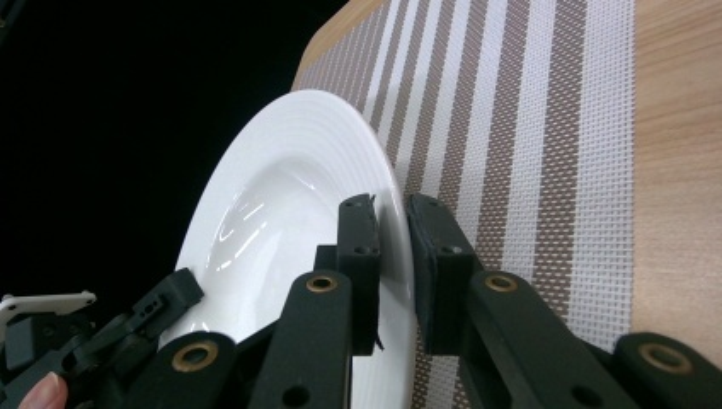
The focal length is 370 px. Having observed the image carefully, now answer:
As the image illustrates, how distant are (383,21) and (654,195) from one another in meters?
0.222

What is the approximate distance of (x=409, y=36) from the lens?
8.92 inches

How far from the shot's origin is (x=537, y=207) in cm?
12.0

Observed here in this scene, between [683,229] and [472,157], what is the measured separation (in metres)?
0.074

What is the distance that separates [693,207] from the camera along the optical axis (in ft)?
0.286

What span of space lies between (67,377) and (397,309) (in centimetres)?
21.7

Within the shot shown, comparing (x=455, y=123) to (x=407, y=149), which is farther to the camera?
(x=407, y=149)

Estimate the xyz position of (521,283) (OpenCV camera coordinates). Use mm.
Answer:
(31, 15, 70)

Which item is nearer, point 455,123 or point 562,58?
point 562,58

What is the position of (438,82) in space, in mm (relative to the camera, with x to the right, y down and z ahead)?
(39, -61, 186)

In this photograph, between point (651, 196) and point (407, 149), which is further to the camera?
point (407, 149)

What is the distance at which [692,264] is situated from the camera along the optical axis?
8.4cm

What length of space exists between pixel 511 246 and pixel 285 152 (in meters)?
0.117

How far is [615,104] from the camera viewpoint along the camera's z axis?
0.363 feet

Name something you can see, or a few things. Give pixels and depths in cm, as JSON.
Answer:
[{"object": "striped mat", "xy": [528, 128], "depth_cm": 13.3}, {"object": "plate", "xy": [281, 196], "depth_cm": 20.5}]

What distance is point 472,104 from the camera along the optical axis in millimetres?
161

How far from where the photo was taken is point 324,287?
0.231 ft

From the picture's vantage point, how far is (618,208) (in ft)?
0.328
